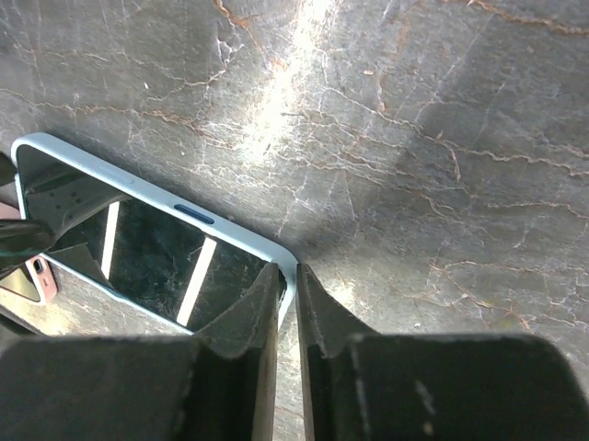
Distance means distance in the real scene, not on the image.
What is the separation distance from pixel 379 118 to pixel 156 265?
12.6cm

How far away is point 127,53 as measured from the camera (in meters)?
0.14

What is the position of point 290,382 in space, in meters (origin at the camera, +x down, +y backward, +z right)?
(0.092, -0.205, -0.001)

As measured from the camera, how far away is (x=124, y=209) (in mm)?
165

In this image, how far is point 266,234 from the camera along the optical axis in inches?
6.18

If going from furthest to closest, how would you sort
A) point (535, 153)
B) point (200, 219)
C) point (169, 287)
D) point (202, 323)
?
point (169, 287), point (200, 219), point (535, 153), point (202, 323)

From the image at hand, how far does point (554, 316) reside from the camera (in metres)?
0.13

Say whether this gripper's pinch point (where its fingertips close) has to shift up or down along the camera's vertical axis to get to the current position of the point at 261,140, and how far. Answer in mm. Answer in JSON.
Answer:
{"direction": "up", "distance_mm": 51}

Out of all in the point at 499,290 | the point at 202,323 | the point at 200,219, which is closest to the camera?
the point at 202,323

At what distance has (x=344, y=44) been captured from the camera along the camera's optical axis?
0.359ft

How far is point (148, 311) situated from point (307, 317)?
0.13 metres

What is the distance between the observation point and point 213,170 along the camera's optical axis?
150 millimetres

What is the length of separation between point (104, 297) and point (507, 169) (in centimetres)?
23.3

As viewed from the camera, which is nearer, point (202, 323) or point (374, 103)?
point (202, 323)

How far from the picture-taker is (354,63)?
4.36 inches

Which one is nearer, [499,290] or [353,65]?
[353,65]

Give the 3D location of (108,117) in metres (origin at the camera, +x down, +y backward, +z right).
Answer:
(-0.046, -0.156, -0.080)

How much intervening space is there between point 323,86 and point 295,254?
0.233 ft

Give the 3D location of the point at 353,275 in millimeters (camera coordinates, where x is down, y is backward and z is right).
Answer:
(23, -151, 26)

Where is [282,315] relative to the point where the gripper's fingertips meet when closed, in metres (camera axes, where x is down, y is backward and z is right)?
(0.022, -0.014, -0.003)

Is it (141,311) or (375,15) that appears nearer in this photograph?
(375,15)

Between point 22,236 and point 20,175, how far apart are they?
0.265 feet

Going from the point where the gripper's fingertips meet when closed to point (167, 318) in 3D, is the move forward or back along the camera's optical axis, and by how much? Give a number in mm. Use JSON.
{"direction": "forward", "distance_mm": 46}

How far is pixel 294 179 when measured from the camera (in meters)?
0.14

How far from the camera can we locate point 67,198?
173 mm

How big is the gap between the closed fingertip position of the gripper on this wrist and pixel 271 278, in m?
0.02

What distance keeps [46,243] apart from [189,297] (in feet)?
0.23
